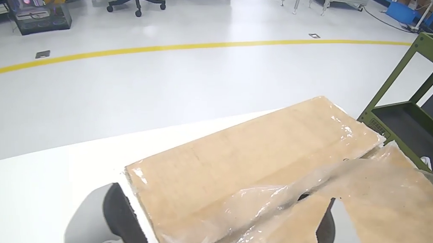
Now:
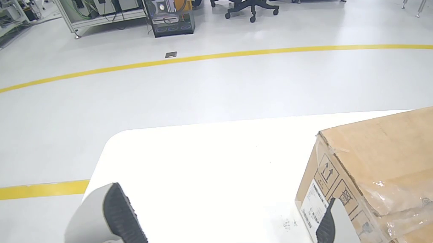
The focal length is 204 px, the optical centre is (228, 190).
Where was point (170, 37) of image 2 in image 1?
[41, 33]
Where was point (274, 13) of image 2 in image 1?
[161, 7]
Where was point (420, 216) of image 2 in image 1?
out of view
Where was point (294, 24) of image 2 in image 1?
[183, 20]
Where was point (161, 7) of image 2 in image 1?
[26, 0]
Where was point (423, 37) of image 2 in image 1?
[300, 32]
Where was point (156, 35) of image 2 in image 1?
[22, 32]
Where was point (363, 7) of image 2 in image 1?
[247, 4]
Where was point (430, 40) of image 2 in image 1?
[305, 34]
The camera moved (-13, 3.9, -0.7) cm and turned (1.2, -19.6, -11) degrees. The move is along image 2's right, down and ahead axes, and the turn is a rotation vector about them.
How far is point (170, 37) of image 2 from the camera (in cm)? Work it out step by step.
Same point in image 1: (41, 33)
Lens distortion: too large to triangulate
Depth ≈ 229.4 cm
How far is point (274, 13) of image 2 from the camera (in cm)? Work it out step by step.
Same point in image 1: (161, 7)
Lens distortion: too large to triangulate
Depth ≈ 245.4 cm
